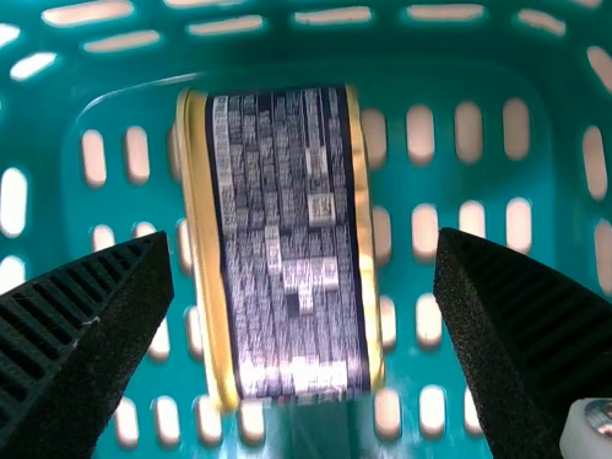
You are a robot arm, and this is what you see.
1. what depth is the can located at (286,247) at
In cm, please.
13.3 centimeters
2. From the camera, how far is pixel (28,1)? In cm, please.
13.5 centimeters
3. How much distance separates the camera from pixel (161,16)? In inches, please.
5.9 inches
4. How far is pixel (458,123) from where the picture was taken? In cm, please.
17.6 centimeters
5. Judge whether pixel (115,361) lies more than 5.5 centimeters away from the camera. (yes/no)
yes
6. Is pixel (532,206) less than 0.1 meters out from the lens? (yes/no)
no
